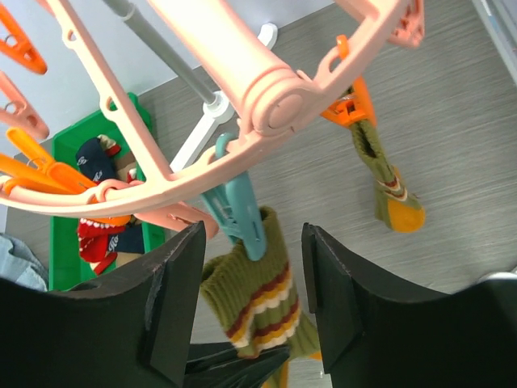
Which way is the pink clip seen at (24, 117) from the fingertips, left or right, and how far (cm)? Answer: 17.1 centimetres to the left
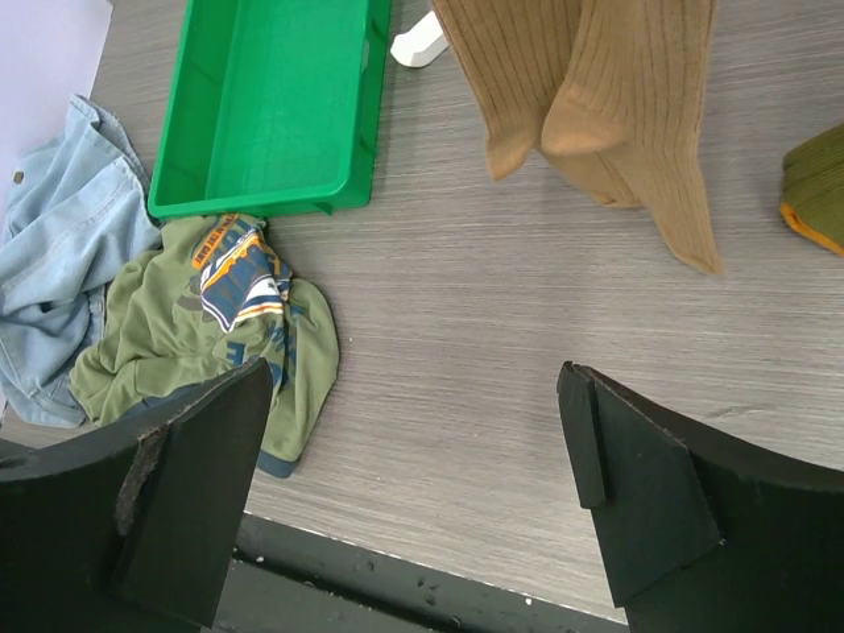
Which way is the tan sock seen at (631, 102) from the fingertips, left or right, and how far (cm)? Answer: 9.4 centimetres to the right
